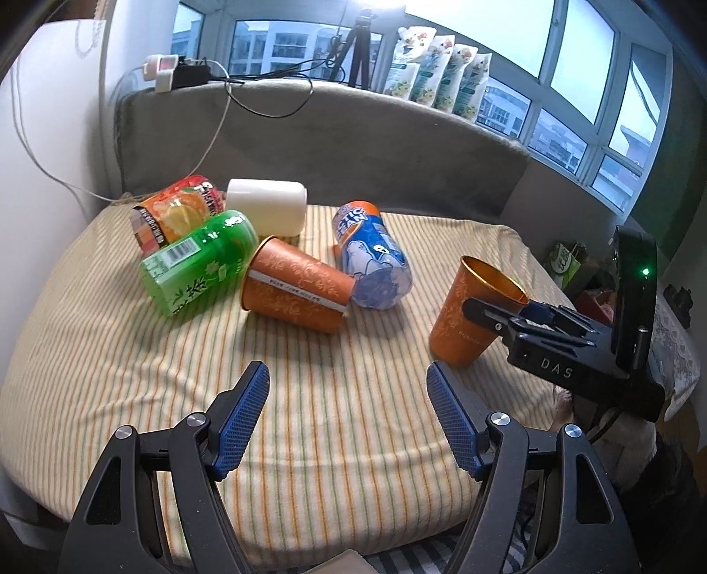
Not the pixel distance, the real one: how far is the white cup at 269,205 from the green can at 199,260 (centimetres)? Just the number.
11.6
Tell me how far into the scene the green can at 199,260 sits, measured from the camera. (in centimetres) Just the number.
21.3
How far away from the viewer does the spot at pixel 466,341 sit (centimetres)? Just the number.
21.4
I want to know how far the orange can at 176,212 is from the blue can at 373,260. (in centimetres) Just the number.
20.8
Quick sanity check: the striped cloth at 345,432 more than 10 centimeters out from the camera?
yes
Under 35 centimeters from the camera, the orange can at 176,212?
yes
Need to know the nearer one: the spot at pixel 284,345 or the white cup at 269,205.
spot at pixel 284,345
